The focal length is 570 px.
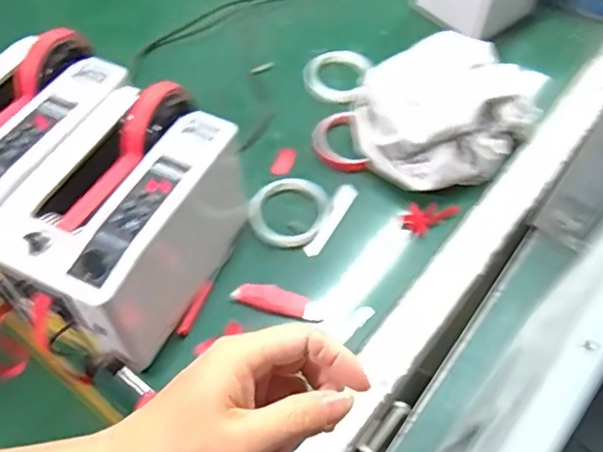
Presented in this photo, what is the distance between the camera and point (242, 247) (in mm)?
642

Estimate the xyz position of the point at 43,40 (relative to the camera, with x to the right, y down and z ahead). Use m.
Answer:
(-0.263, -0.188, 0.589)

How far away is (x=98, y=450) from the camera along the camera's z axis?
249 millimetres

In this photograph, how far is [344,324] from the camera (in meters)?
0.599

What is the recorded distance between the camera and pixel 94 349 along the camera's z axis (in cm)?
54.1

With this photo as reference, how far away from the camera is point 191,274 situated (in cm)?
59.0

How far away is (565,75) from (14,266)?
750 mm

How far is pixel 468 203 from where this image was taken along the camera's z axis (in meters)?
0.667

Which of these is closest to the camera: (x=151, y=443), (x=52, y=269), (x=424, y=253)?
(x=151, y=443)

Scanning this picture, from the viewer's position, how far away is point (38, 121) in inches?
21.44

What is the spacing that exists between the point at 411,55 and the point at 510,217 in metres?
0.226

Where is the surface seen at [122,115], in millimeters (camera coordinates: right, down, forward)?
(-171, -106, 553)

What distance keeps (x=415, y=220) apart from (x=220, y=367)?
1.383ft

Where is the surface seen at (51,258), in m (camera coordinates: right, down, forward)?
(-0.203, 0.027, 0.470)

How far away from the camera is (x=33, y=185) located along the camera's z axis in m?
0.506

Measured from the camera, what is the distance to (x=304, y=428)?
25.2 cm

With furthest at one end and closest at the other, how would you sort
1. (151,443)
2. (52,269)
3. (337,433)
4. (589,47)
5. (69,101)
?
(589,47) → (69,101) → (337,433) → (52,269) → (151,443)

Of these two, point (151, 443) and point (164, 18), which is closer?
point (151, 443)

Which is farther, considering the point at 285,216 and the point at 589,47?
the point at 589,47

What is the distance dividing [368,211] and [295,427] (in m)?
0.433

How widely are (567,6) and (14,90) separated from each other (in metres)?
0.779

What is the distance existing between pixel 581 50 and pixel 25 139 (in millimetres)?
753

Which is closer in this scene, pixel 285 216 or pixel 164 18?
pixel 285 216
